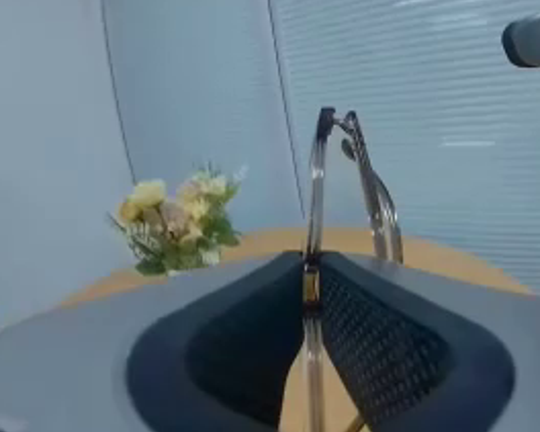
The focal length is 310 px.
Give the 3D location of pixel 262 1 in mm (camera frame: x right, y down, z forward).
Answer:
(-38, -631, 767)

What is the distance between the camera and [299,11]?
0.734 meters

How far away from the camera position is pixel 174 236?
36.9cm

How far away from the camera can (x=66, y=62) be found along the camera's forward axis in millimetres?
1412

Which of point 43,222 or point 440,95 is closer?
point 440,95

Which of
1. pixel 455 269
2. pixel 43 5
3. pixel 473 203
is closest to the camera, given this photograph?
pixel 455 269

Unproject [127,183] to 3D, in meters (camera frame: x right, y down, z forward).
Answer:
(-0.827, -0.154, 1.765)

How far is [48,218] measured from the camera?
5.172ft

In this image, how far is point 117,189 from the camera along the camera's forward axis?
174.6 cm

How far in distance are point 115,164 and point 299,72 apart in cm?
131.3

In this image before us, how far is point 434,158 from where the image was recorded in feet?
2.350

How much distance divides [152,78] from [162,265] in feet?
3.914

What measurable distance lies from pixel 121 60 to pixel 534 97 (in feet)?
5.659

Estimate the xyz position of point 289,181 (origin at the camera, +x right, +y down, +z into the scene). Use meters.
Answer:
(0.063, -0.112, 1.024)

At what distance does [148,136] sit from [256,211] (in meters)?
0.719

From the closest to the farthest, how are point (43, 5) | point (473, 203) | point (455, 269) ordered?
point (455, 269), point (473, 203), point (43, 5)

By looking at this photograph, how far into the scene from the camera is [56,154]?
1.520 meters

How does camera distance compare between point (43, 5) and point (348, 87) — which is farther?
point (43, 5)

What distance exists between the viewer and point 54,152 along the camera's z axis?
4.965ft

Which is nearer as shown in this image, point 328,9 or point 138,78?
point 328,9

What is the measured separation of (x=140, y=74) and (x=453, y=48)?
134.9 cm

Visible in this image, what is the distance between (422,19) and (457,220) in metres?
0.534

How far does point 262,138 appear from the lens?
3.356 feet
